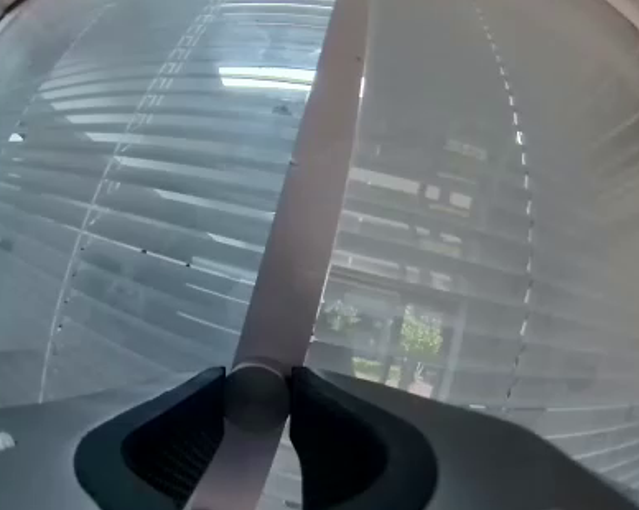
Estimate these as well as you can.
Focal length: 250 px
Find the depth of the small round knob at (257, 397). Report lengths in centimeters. About 9.9cm
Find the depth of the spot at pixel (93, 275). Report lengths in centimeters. About 15.1cm
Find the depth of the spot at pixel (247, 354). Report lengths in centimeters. About 10.4cm
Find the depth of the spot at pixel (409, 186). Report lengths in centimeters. About 18.5cm
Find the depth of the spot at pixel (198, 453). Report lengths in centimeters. About 7.5cm
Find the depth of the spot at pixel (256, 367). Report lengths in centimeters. About 10.0cm
